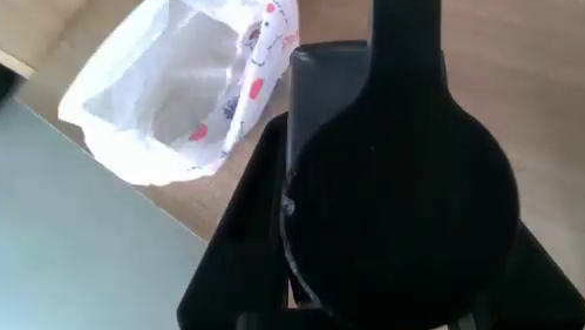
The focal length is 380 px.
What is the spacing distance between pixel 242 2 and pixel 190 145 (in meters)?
0.210

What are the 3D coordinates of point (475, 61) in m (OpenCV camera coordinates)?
(0.230, -0.129, 0.458)

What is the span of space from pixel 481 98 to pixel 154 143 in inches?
15.87

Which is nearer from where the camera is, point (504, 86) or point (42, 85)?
point (504, 86)

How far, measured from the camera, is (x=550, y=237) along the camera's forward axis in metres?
0.369

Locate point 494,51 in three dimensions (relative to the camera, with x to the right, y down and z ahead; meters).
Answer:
(0.253, -0.142, 0.455)

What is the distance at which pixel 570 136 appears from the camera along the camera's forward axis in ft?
1.291

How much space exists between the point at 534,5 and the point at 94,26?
2.453ft

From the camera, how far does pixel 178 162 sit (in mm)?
470

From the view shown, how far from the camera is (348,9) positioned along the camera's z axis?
0.554m

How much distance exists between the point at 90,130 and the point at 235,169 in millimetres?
189

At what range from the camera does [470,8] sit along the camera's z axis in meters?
0.485

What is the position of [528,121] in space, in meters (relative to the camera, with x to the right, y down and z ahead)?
(0.268, -0.049, 0.414)

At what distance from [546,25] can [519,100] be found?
0.364 feet

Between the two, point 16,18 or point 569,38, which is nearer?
point 569,38

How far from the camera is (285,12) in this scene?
18.06 inches

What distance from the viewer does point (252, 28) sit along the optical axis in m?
0.559

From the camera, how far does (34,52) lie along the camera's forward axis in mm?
772

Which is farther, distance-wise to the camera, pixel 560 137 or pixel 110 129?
pixel 110 129

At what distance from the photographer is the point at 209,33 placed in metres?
0.600

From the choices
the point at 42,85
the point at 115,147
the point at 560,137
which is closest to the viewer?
the point at 560,137

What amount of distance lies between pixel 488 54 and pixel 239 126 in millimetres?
321

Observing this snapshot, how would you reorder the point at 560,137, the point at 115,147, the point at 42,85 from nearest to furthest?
1. the point at 560,137
2. the point at 115,147
3. the point at 42,85
